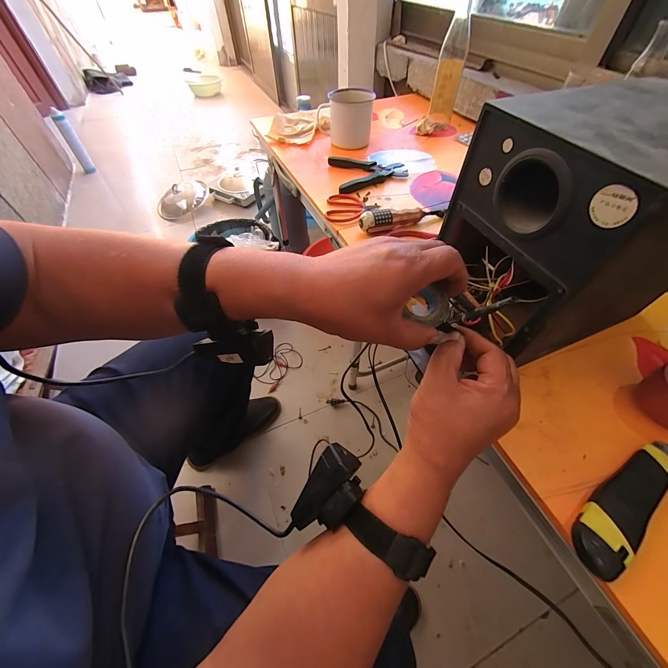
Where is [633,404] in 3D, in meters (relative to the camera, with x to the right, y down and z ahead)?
(0.329, 0.078, 0.329)

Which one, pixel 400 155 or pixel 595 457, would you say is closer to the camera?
pixel 595 457

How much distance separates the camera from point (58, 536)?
188 millimetres

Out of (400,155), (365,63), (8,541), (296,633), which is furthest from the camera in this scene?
(365,63)

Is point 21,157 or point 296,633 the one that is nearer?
point 296,633

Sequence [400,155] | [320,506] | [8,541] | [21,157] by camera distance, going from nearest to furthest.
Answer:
[8,541] → [320,506] → [400,155] → [21,157]

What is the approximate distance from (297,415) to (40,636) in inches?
29.44

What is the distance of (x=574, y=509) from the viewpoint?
27.0 centimetres

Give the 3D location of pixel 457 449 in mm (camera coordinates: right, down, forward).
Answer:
(95, 88, 229)

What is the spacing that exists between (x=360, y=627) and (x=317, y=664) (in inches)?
1.26

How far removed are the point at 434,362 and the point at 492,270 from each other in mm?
187

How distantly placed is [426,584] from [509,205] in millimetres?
778

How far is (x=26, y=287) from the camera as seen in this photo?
0.203 meters

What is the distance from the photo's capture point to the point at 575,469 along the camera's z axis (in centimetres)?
29.1

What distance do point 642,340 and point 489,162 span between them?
12.55 inches

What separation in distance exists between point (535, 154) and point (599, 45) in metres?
0.668

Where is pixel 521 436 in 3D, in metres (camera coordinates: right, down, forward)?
(0.192, 0.106, 0.306)

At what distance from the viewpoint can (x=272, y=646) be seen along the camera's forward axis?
0.196 meters

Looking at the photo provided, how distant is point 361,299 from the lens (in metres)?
0.220

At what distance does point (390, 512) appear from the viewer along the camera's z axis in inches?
8.84

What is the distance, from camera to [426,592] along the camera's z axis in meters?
0.653

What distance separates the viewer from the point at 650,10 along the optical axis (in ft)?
1.745

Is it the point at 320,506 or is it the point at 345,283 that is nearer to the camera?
the point at 345,283
